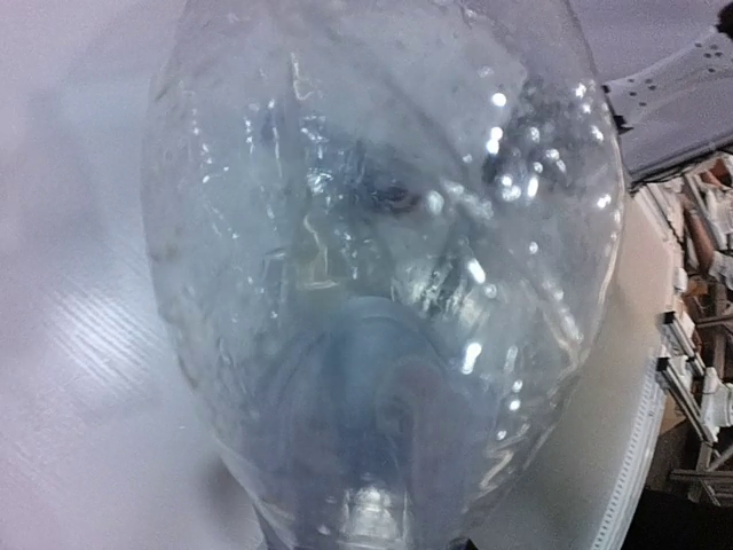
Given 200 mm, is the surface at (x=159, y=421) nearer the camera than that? no
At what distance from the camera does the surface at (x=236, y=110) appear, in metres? 0.339
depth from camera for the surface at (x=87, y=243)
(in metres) 0.271
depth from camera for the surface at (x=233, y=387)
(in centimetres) 30.3
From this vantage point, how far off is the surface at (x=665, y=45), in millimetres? 487
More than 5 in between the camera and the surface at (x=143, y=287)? yes
